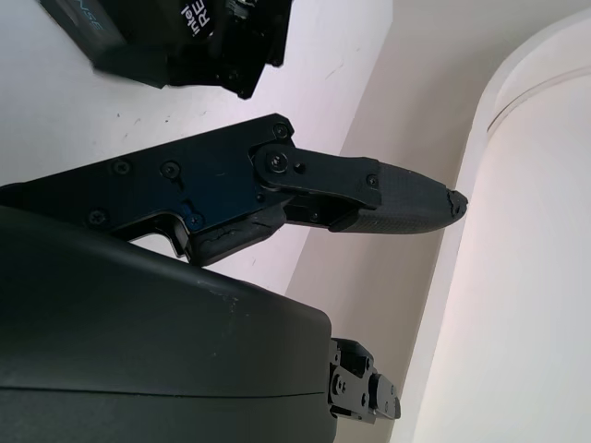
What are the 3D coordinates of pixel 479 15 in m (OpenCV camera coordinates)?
(0.441, -0.518, 0.898)

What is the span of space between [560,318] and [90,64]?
31.76 inches

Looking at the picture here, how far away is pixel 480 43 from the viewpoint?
2.926ft

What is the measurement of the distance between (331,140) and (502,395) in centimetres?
57.6

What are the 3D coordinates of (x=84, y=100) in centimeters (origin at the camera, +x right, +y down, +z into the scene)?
(-13.9, -7.8, 22.8)

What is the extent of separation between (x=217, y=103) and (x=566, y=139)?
0.772m

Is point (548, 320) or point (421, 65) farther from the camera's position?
point (421, 65)

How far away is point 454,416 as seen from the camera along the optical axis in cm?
66.8

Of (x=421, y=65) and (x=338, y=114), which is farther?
(x=421, y=65)

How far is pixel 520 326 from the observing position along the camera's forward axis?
0.682 m

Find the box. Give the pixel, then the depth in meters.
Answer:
[139, 47], 0.196 meters

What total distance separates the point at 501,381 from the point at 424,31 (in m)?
0.823

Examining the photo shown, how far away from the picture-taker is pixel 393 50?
917mm

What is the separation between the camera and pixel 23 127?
0.661 ft

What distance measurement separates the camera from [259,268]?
22.76 inches

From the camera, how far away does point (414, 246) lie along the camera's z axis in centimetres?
76.1

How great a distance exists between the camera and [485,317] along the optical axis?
693 mm
